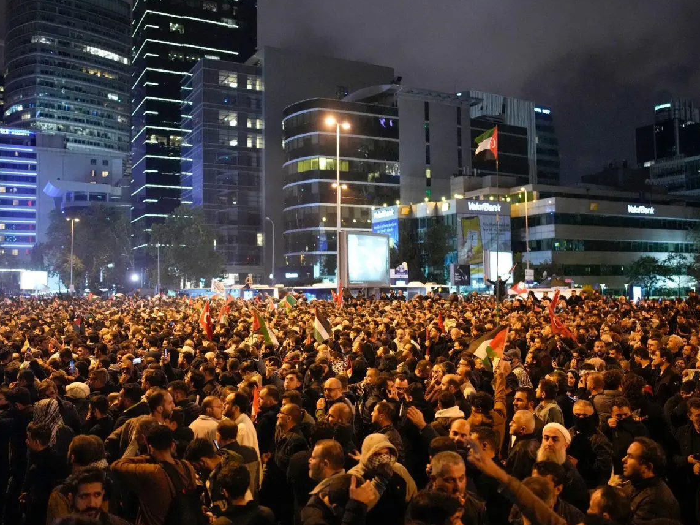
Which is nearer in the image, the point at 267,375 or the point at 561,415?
the point at 561,415

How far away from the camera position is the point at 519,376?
9.68 meters

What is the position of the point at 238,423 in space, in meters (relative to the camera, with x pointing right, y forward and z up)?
(-1.04, 6.36, -1.50)

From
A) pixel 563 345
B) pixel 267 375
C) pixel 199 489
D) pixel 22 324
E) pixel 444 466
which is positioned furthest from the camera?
pixel 22 324

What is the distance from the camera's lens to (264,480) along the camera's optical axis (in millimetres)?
6401

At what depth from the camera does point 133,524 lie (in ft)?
17.1

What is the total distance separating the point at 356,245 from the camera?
38472 mm

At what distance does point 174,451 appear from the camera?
215 inches

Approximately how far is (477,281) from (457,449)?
7005cm

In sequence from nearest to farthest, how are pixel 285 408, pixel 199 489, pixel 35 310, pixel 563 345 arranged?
1. pixel 199 489
2. pixel 285 408
3. pixel 563 345
4. pixel 35 310

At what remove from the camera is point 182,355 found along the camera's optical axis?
12054 mm

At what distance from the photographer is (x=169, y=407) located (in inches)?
260

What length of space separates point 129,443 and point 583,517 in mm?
4027

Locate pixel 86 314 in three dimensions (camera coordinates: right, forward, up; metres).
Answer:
(-11.06, 28.34, -2.19)

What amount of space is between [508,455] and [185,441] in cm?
294

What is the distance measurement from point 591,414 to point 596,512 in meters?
2.89

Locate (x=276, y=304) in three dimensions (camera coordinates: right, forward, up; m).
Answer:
(-3.28, 30.39, -1.88)

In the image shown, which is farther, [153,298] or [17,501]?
[153,298]

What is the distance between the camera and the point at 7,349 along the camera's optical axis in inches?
510

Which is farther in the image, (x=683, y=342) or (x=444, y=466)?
(x=683, y=342)

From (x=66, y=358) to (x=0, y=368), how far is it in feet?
4.57

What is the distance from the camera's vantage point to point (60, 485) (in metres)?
4.55

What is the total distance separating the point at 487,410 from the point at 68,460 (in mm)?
3927
